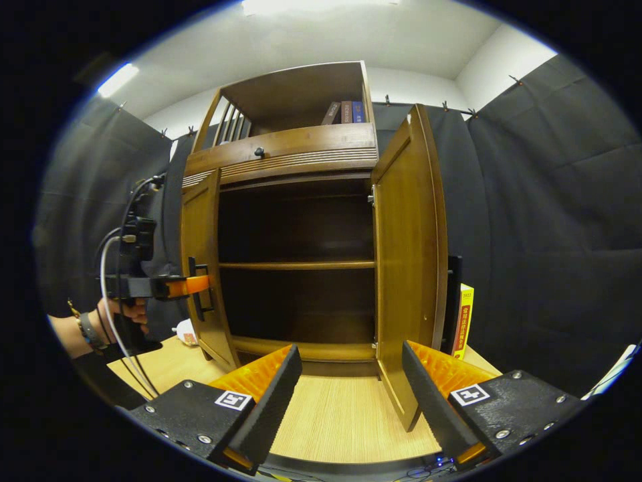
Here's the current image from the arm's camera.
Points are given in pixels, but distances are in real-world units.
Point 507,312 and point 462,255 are 17 in apart.
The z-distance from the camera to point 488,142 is 32 in.
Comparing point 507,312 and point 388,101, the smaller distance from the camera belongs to point 507,312.
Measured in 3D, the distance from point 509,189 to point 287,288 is 48 in.
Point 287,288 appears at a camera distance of 37 in.
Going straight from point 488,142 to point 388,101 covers 27 in.
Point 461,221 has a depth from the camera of 37 in.
